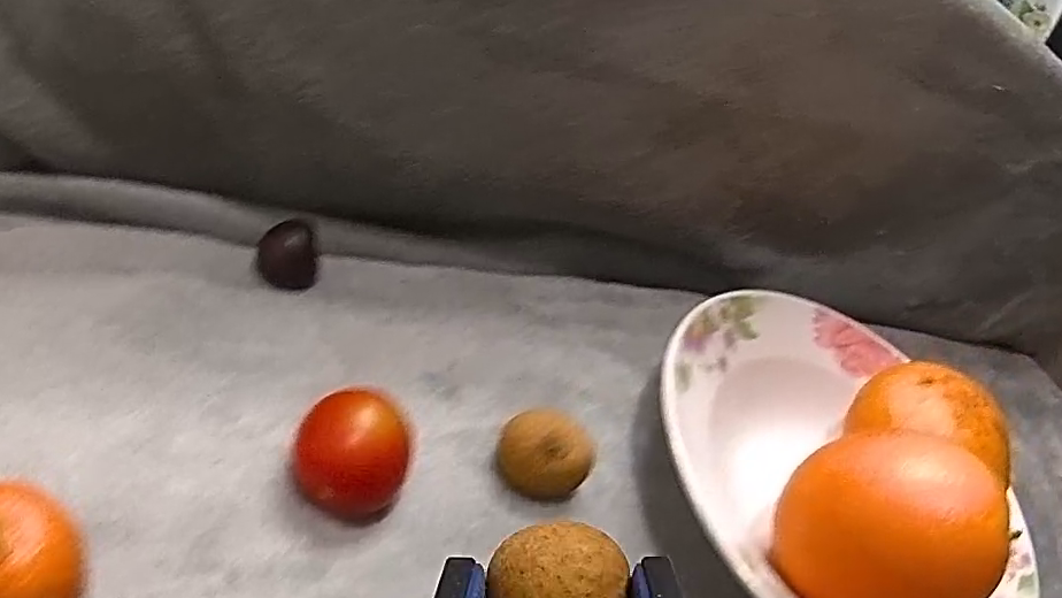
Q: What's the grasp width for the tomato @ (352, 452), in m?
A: 0.031 metres
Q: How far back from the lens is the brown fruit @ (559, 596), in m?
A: 0.116 metres
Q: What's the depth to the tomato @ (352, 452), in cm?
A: 17.0 centimetres
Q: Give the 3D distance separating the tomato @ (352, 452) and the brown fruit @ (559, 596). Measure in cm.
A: 7.7 centimetres
